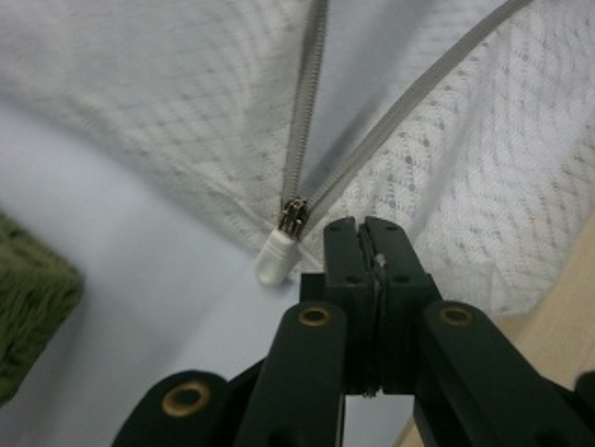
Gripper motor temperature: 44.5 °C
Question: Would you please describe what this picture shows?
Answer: A dark robotic gripper is positioned next to a partly open zipper on a white mesh item, with a fuzzy green object at the left edge.

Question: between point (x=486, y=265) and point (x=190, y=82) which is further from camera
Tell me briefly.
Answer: Point (x=190, y=82) sits farther back.

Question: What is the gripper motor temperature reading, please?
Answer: The gripper motor temperature reads 44.5 °C.

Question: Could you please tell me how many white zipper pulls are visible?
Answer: Just one.

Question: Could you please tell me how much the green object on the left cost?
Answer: I can't tell from the photo.

